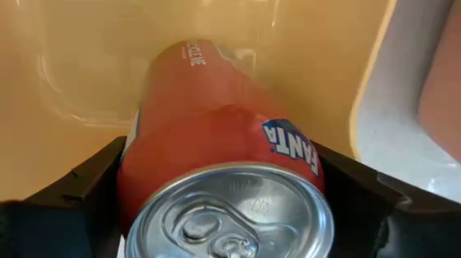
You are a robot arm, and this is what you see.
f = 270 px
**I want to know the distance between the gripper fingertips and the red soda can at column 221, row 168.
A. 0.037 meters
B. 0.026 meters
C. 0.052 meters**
C

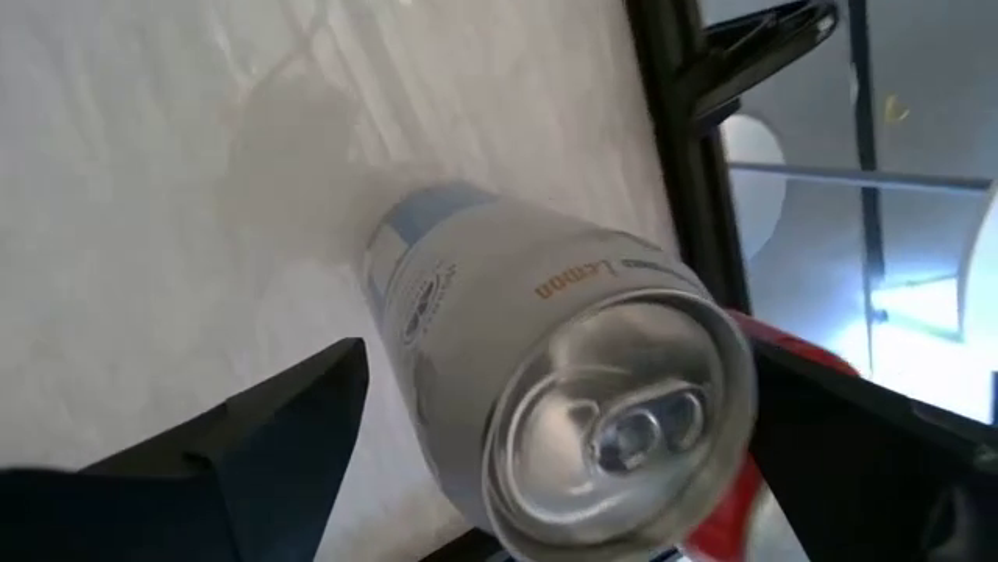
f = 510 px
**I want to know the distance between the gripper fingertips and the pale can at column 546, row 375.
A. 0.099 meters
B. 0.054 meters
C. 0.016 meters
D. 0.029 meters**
D

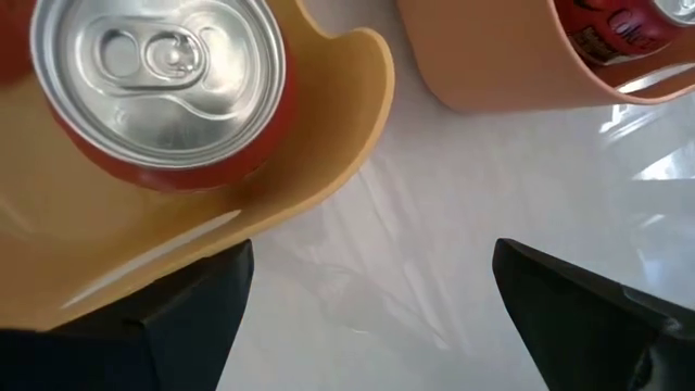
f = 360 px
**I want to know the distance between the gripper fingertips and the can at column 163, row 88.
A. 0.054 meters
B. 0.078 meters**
B

